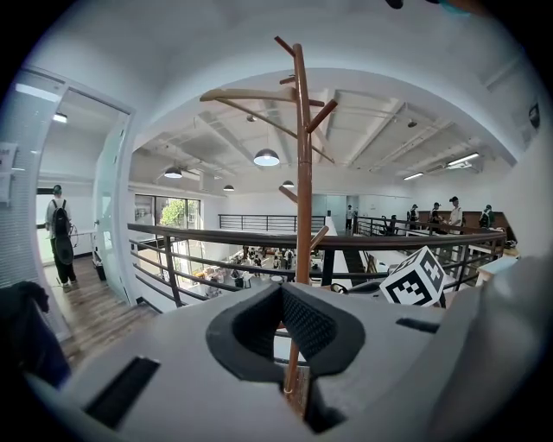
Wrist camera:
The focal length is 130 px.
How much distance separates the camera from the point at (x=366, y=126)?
2.99 m
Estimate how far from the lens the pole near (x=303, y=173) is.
0.28 m
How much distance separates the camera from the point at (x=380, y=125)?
2.59 m
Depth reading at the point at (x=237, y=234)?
0.84 m
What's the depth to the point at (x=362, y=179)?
5.34 m
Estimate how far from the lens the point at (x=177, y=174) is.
3.22 m
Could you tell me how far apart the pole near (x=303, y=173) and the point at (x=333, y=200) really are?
6.41 m
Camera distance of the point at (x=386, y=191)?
5.05 m
